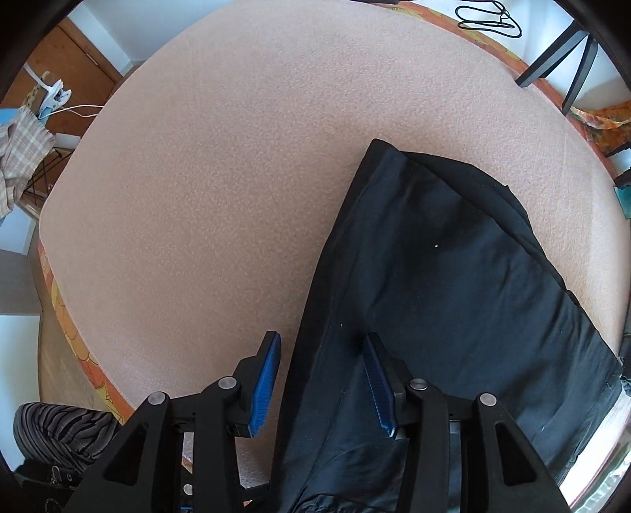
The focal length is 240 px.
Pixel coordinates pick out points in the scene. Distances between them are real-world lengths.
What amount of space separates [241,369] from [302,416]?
0.152ft

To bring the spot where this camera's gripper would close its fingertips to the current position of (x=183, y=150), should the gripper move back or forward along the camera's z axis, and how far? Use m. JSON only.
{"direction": "forward", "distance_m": 0.023}

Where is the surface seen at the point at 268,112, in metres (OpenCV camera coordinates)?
(-0.036, -0.119, 0.149)

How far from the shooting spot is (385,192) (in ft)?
0.40

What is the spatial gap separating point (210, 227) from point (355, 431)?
0.489ft

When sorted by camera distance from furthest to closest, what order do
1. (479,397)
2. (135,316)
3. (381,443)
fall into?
(135,316) → (381,443) → (479,397)

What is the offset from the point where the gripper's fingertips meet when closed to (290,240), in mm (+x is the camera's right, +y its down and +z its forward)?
(-16, -54, 3)

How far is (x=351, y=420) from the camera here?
114 mm

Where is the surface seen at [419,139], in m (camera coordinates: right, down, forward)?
(0.071, -0.091, 0.136)

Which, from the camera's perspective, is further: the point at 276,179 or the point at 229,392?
the point at 276,179

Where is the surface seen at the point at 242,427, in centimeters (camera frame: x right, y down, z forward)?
(-2.2, 4.6, 5.9)

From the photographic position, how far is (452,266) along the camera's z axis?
0.12 meters

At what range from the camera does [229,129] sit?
0.15m

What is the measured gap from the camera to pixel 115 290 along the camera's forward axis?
0.14 meters

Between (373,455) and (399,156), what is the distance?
7.07 inches

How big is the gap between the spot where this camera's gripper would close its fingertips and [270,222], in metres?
0.07

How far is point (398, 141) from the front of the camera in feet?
0.45

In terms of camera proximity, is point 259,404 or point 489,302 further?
point 489,302

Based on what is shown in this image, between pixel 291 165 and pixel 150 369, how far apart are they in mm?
167

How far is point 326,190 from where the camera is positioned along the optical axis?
13.6cm

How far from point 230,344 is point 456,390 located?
138 millimetres

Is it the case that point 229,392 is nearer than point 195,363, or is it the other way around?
point 229,392

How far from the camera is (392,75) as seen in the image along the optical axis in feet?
0.48

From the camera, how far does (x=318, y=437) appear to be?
10.8 centimetres

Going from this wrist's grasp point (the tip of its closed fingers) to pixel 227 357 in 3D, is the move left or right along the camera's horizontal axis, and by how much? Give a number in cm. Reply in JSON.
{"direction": "left", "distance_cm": 5.2}

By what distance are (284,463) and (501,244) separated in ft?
0.59

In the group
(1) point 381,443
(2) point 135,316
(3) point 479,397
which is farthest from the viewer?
(2) point 135,316
